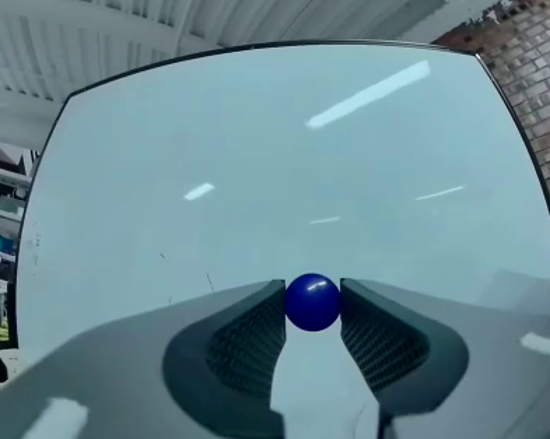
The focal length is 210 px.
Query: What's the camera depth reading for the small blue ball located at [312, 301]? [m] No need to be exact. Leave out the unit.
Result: 0.11
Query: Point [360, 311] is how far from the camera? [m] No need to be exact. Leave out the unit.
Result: 0.09
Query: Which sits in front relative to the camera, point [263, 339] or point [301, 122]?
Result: point [263, 339]
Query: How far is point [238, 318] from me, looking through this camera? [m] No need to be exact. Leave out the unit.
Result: 0.07
